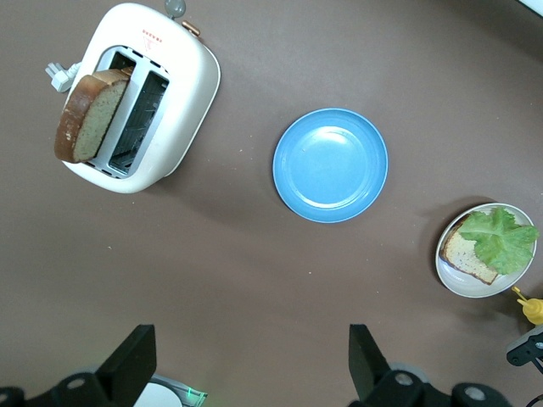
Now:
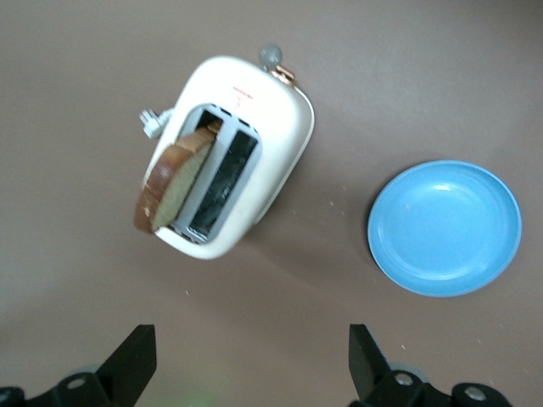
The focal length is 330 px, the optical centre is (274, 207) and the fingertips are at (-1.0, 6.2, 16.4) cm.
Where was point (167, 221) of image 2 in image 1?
[86, 156]
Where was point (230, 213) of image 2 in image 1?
[148, 147]
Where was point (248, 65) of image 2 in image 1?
[155, 12]
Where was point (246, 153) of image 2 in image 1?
[159, 94]
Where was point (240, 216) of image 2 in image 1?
[158, 149]
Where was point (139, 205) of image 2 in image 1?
[60, 130]
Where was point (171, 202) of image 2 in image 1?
[91, 135]
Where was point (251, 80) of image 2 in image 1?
[159, 25]
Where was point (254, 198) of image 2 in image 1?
[169, 133]
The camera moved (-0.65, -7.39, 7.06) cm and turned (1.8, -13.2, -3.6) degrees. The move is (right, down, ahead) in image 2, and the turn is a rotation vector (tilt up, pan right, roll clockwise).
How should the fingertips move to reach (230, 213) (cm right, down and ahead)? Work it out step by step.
In image 1: (148, 147)
Lens distortion: small
Without the rotation = (148, 147) rotated by (-1.8, 13.2, 3.6) degrees = (233, 156)
Disparity in y = 156 - 213 = -57 px
Pixels from centre = 156 - 207 = -51 px
Depth = (focal length × move down - pixels from centre × move ahead) / disparity = (330 × (-7.39) - (-51) × 7.06) / (-57) = (-2438.7 - (-360.06)) / (-57) = -2078.64 / (-57) = 36.5 cm
Right of the camera = (x - centre x) × depth / focal length = (230 - 274) × 36.5 / 330 = -4.9 cm
Down from the camera = (y - centre y) × depth / focal length = (213 - 207) × 36.5 / 330 = 0.7 cm
From the fingertips = (right, down, depth) - fingertips = (-4.9, 0.7, 36.5) - (-1.0, 6.2, 16.4) = (-3.9, -5.5, 20.1) cm
Between the fingers? no
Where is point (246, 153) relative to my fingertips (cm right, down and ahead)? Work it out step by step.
In image 1: (159, 94)
Lens distortion: small
Without the rotation = (159, 94) rotated by (-1.8, 13.2, 3.6) degrees = (246, 106)
Disparity in y = 106 - 153 = -47 px
Pixels from centre = 106 - 207 = -101 px
Depth = (focal length × move down - pixels from centre × move ahead) / disparity = (330 × (-7.39) - (-101) × 7.06) / (-47) = (-2438.7 - (-713.06)) / (-47) = -1725.64 / (-47) = 36.7 cm
Right of the camera = (x - centre x) × depth / focal length = (246 - 274) × 36.7 / 330 = -3.1 cm
Down from the camera = (y - centre y) × depth / focal length = (153 - 207) × 36.7 / 330 = -6.0 cm
From the fingertips = (right, down, depth) - fingertips = (-3.1, -6.0, 36.7) - (-1.0, 6.2, 16.4) = (-2.1, -12.2, 20.3) cm
Between the fingers? no
